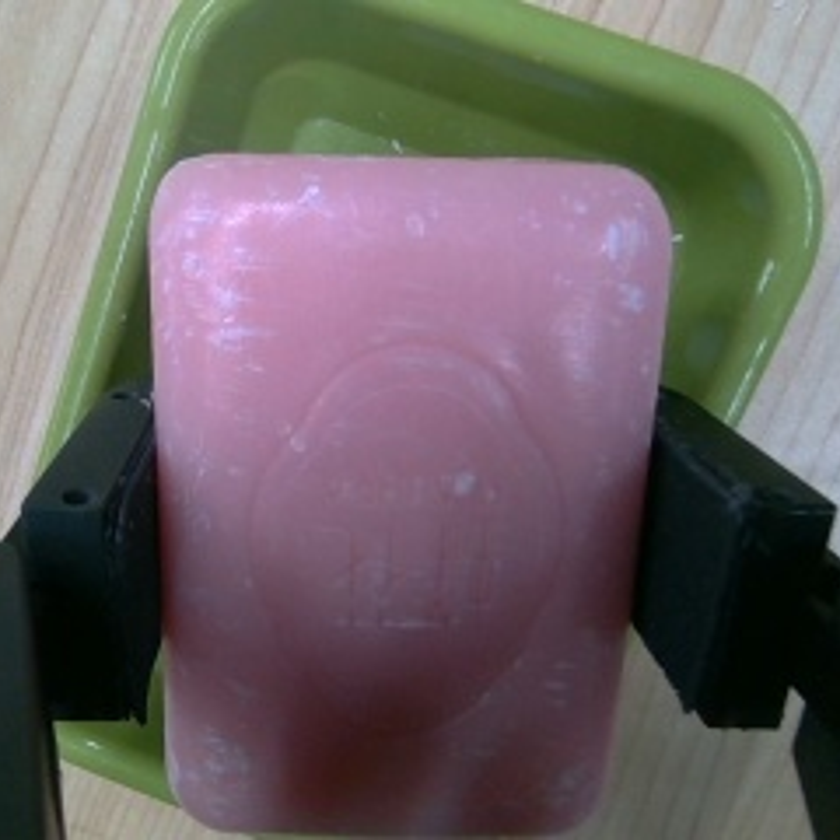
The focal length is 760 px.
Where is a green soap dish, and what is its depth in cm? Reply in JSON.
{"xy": [348, 78], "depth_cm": 11.8}
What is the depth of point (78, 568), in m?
0.07
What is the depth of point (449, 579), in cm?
7.6
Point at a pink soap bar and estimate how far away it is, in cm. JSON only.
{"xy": [407, 306], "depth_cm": 7.1}
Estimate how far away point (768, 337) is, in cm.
10.0
